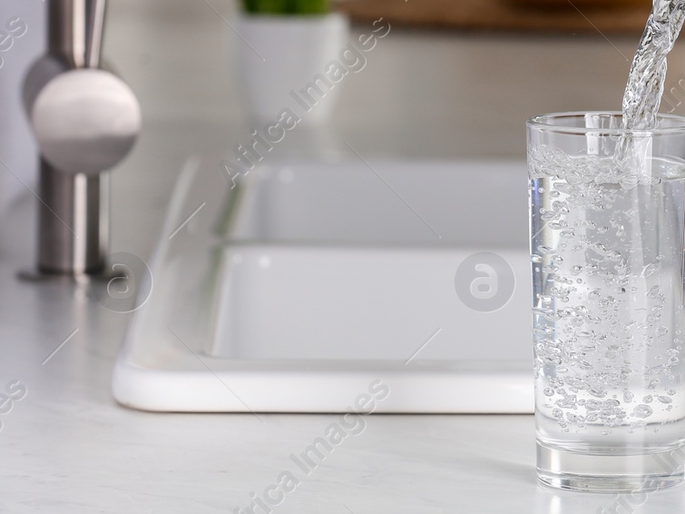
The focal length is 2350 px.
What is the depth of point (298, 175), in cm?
135.7
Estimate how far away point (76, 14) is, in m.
1.110
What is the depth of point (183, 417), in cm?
95.7
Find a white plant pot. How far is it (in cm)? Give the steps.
Pixel: (289, 63)
Edges: (248, 111), (337, 14)
Size in pixels = sqrt((337 - 248)^2 + (111 - 14)^2) = 132 px
Actual size: about 8.5 cm
Depth = focal length * actual size / size in pixels = 2350 * 8.5 / 132 = 151.3 cm
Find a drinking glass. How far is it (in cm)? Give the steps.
Pixel: (613, 295)
Edges: (611, 490), (616, 113)
Size in pixels = sqrt((616 - 611)^2 + (490 - 113)^2) = 377 px
Actual size: about 14.4 cm
Depth = focal length * actual size / size in pixels = 2350 * 14.4 / 377 = 89.8 cm
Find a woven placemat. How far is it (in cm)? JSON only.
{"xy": [526, 19], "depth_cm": 199.3}
